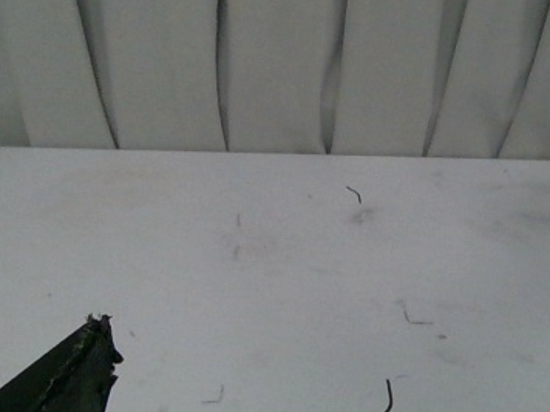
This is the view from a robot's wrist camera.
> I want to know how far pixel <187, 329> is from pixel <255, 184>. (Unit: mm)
219
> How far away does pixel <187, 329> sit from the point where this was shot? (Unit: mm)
464
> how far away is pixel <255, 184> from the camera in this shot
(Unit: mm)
645
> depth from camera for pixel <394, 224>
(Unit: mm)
585
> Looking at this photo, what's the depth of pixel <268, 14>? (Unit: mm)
593
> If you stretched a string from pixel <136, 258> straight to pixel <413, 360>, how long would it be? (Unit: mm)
248
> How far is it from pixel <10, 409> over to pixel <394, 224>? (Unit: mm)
528
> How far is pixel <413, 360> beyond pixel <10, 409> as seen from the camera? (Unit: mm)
361
